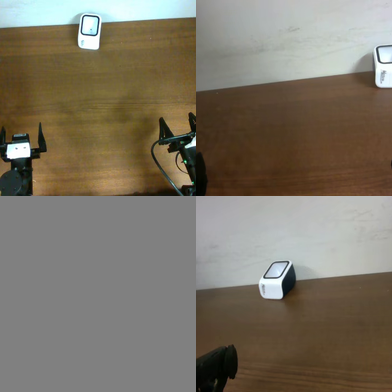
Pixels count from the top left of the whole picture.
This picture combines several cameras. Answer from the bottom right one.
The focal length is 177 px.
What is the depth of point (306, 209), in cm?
55.0
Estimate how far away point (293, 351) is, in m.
0.350
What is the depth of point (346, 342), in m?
0.346
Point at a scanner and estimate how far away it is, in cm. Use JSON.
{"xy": [277, 280], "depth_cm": 54.2}
